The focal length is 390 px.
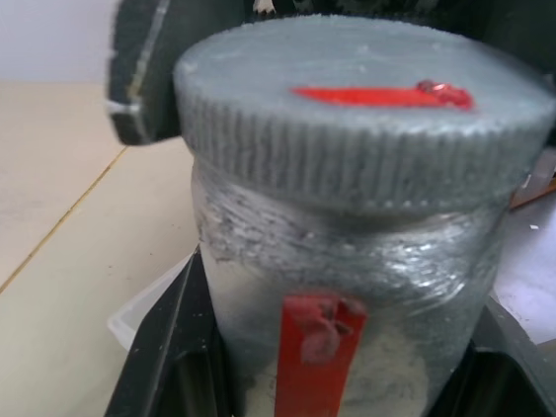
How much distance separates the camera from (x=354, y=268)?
53 mm

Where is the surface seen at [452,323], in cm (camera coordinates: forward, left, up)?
(5.6, -2.6, -1.7)

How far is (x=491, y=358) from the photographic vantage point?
6.0 cm

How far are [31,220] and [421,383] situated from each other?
0.408m

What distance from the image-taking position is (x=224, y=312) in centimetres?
6.0

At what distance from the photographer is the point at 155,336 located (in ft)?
0.201

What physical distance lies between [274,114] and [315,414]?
4.6 cm

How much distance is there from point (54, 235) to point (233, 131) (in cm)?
36.1

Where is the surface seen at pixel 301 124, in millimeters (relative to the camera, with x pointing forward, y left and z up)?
(49, -3, 11)

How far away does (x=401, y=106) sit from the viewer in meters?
0.050

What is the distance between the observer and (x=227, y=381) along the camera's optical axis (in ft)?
0.219

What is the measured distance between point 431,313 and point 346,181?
0.022 metres

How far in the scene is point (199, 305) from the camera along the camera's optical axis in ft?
0.217

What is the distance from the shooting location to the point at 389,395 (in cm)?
5.9

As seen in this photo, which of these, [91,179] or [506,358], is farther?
[91,179]

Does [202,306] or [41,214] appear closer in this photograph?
[202,306]
